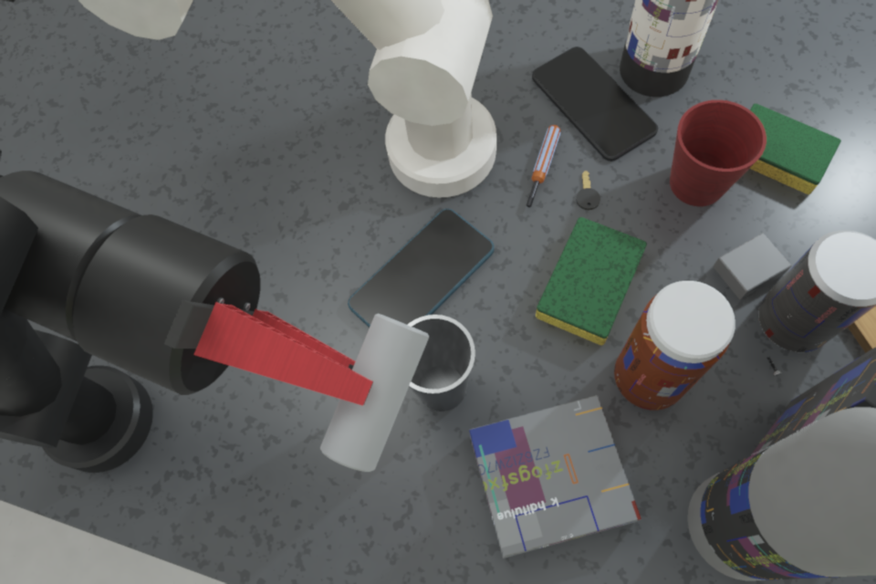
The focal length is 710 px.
The camera is separated from the sponge at pixel 794,151 by 70.7 centimetres.
The direct distance between the block at pixel 751,265 and the cup at pixel 715,146 works out to 13.1 centimetres.
Between the cup at pixel 715,146 and the spot at pixel 530,463, the greater distance from the camera belongs to the cup at pixel 715,146.
The distance of the spot at pixel 776,248 from the sponge at pixel 794,151 is about 11.1 centimetres.
Judging by eye, the screwdriver at pixel 544,160 is 73.6 centimetres from the camera.
Relative to the camera, the spot at pixel 408,411 sits at a depth of 65.5 centimetres.
Judging by eye, the block at pixel 751,265 is 66.6 centimetres from the camera.
The depth at the spot at pixel 639,260 is 67.2 centimetres.
